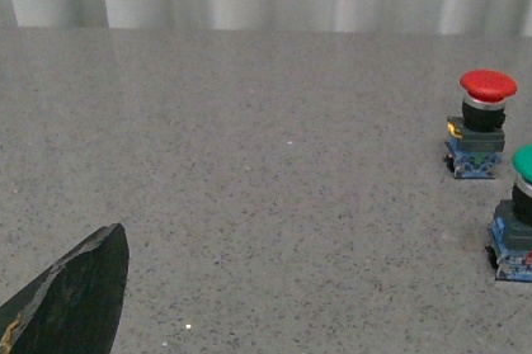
**Question:** Question for the scene: gripper goes 4.9 in ahead in its facing direction — is the red-capped button still beyond it?
1: No 2: Yes
**Answer:** 2

**Question:** Where is the red-capped button left-right relative to the gripper fingers, and how far?
1: 5 in to the right 2: 5 in to the left
**Answer:** 1

